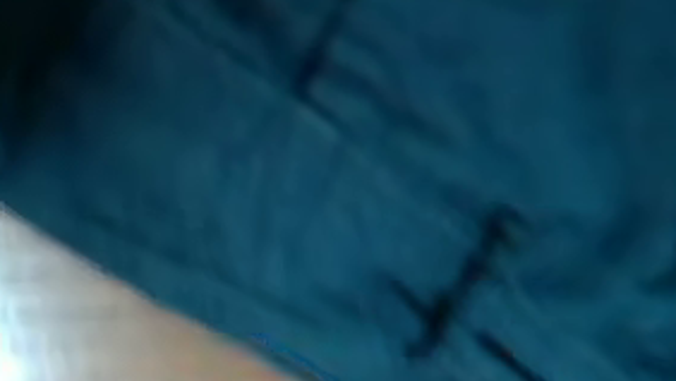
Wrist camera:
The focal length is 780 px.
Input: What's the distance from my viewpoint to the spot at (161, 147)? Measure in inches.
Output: It's 5.7 inches away.
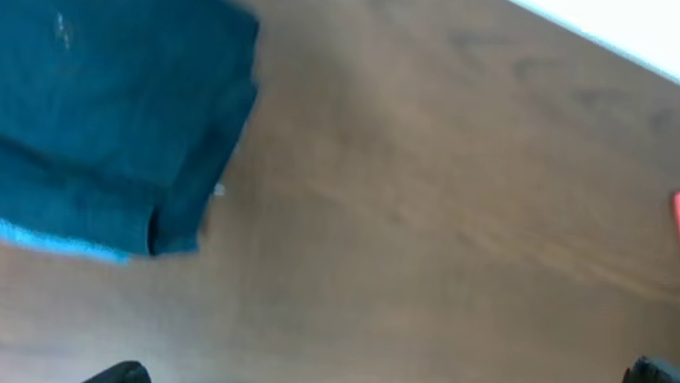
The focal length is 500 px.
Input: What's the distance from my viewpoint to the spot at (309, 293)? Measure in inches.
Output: It's 18.9 inches away.
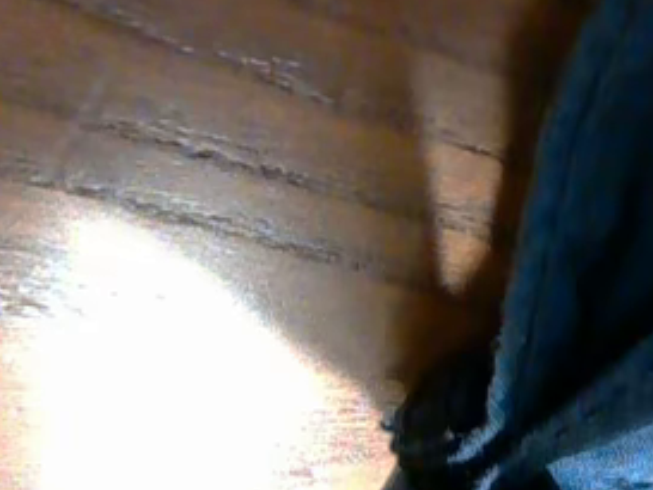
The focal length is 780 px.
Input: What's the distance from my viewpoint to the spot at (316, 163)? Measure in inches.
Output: It's 2.4 inches away.
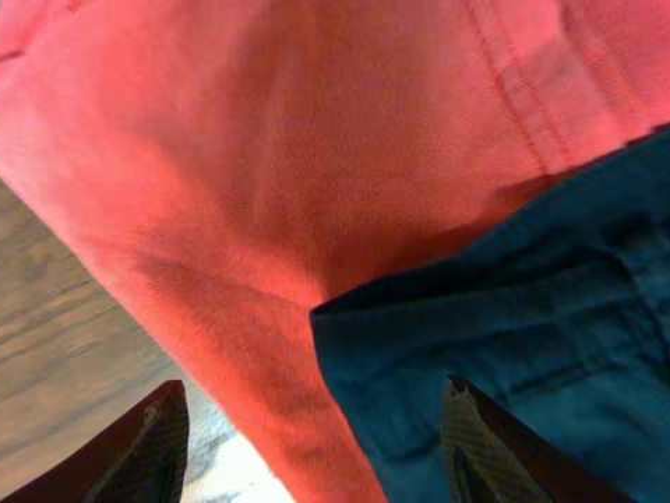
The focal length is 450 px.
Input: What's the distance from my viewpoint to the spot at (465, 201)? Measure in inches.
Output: It's 5.1 inches away.
